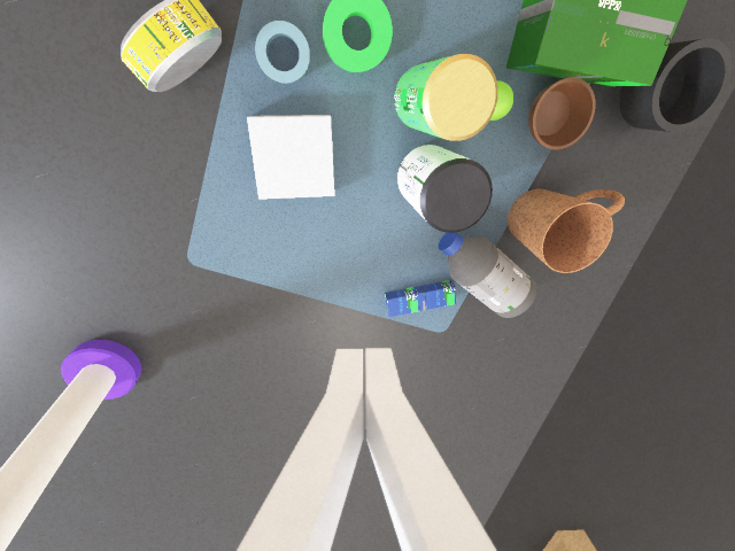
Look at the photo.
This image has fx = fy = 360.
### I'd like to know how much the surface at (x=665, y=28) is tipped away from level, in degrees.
approximately 0°

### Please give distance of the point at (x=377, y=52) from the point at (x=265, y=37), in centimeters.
approximately 10.9 cm

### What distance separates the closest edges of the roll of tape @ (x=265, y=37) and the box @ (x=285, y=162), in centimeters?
approximately 3.1 cm

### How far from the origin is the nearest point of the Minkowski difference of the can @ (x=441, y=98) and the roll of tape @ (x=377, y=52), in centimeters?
approximately 2.8 cm

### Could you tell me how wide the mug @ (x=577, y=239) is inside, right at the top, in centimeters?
approximately 8.3 cm

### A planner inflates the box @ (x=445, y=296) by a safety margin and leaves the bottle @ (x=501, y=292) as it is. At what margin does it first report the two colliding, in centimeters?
approximately 1.0 cm

